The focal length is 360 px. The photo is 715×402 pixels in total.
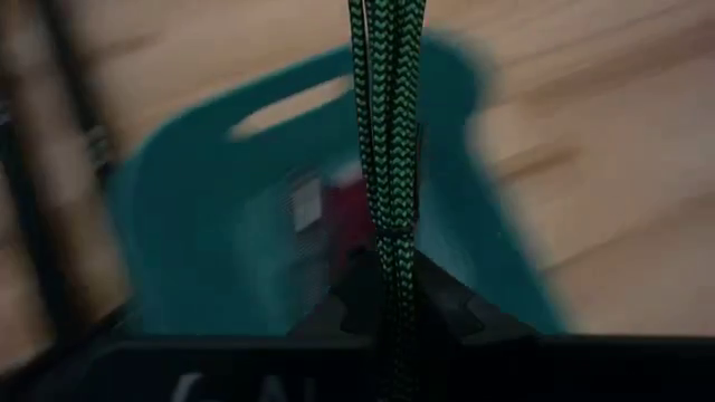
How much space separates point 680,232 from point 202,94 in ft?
1.355

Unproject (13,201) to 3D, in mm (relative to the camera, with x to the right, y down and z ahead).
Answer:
(-235, -2, 243)

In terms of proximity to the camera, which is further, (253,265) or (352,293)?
(253,265)

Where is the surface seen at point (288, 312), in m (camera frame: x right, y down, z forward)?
(-0.051, 0.076, 0.257)

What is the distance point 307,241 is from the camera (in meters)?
0.262

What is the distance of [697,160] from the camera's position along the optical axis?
1.044 ft

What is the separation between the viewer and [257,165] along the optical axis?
0.784 feet

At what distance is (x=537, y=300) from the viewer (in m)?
0.215

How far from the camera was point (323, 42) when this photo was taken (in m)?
0.296

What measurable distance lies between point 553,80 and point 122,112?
354 mm

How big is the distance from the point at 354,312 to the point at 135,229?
0.129 m

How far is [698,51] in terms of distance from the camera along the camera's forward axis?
335mm

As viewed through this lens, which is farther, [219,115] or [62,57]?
[62,57]

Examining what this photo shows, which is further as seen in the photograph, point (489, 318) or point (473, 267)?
point (473, 267)

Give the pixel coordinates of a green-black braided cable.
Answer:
(385, 123)

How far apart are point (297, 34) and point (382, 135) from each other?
257 millimetres

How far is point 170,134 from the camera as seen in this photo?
6.22 inches

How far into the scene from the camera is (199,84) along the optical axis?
0.919 ft
